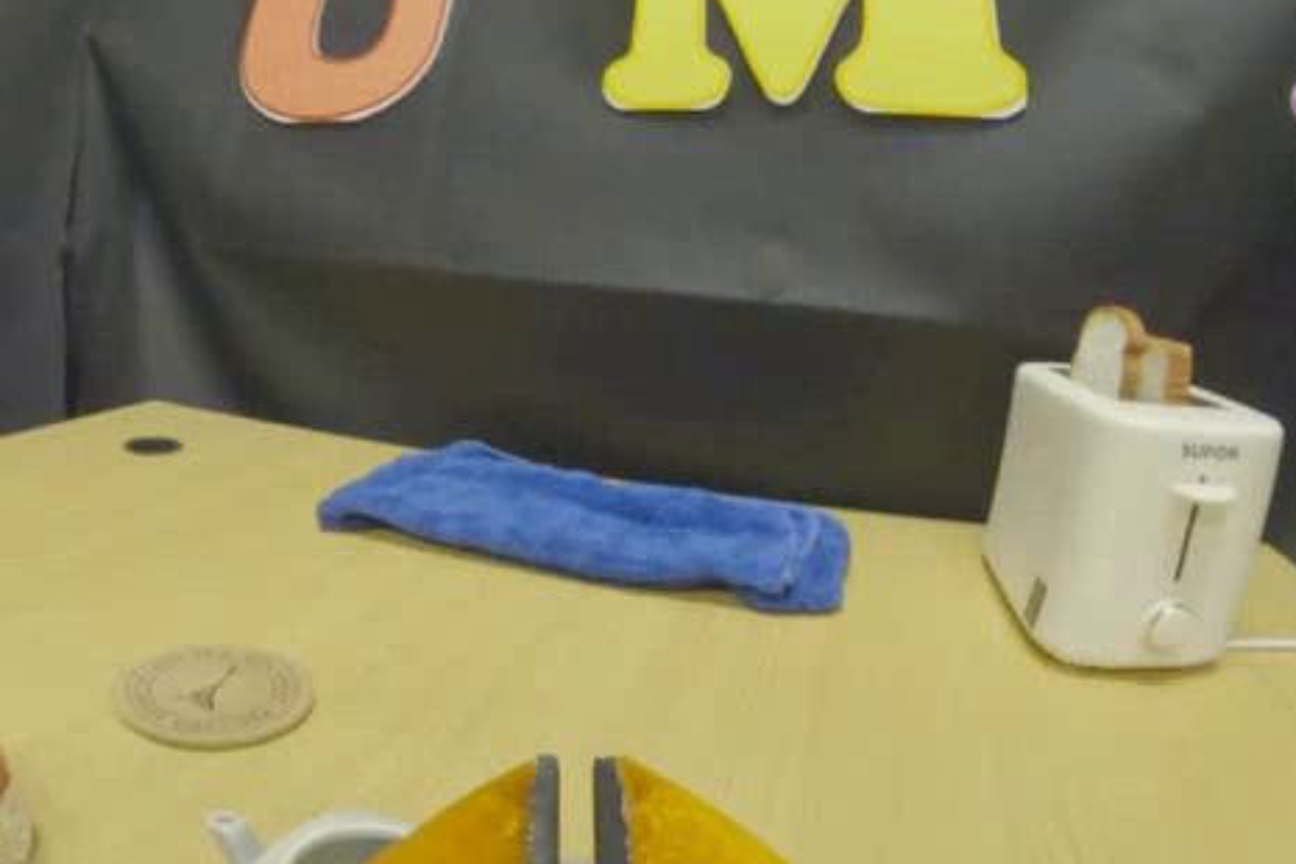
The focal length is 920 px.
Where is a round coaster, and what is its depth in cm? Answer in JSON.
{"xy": [213, 698], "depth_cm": 35.5}
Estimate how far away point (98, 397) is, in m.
1.09
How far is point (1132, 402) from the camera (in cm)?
40.2
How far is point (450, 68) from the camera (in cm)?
80.3
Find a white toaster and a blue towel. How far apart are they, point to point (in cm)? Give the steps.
White toaster: at (1130, 497), depth ≈ 37.8 cm
Blue towel: at (622, 530), depth ≈ 57.8 cm
Gap across the image ≈ 23.4 cm
Depth gap = 57.8 − 37.8 = 20.0 cm
Distance = √(gap across the image² + depth gap²) = √(23.4² + 20.0²) = 30.8 cm
